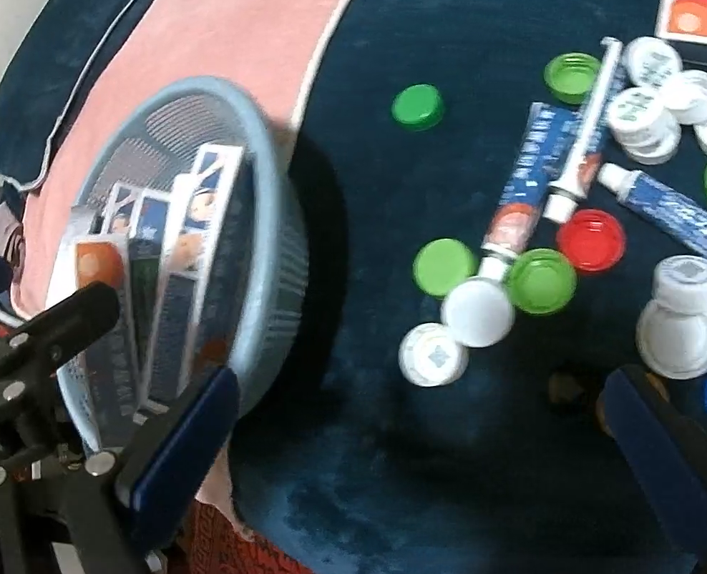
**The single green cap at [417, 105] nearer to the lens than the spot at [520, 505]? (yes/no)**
no

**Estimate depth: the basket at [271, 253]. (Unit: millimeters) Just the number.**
189

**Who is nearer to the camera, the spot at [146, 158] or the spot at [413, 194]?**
spot at [413, 194]

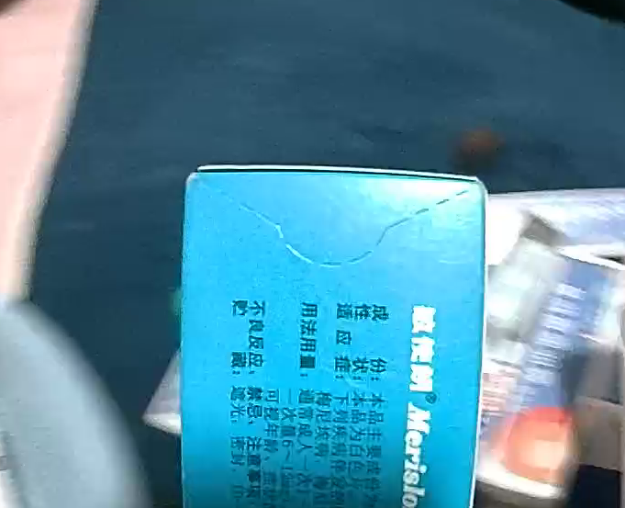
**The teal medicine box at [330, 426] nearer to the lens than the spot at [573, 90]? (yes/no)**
yes

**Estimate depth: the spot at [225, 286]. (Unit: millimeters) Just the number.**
106

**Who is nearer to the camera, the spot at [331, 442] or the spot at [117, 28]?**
spot at [331, 442]

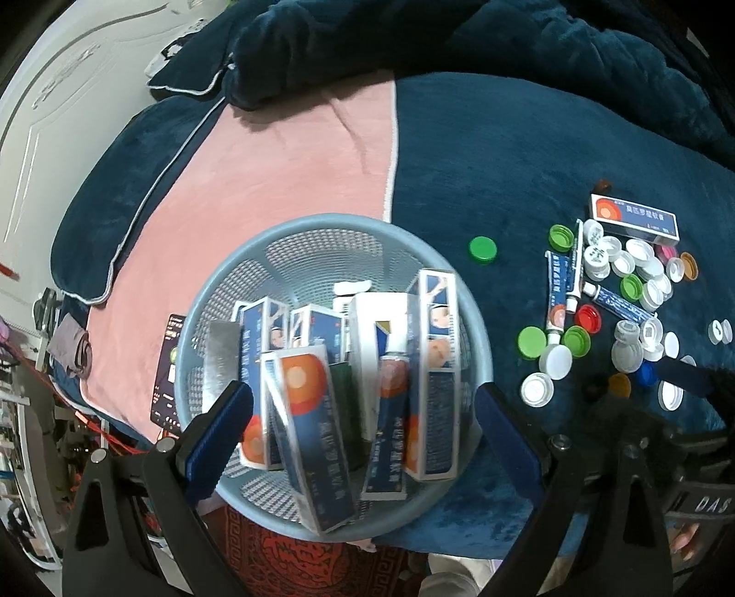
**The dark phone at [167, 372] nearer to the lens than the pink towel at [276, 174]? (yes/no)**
yes

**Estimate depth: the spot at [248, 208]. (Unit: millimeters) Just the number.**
362

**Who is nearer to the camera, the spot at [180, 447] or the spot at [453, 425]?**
spot at [180, 447]

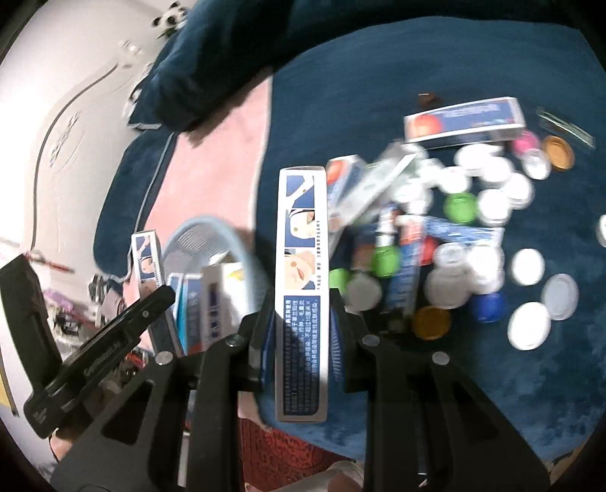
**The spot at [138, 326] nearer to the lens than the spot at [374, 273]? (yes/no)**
yes

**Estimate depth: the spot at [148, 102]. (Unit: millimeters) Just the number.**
360

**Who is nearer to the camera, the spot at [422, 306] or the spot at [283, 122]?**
spot at [422, 306]

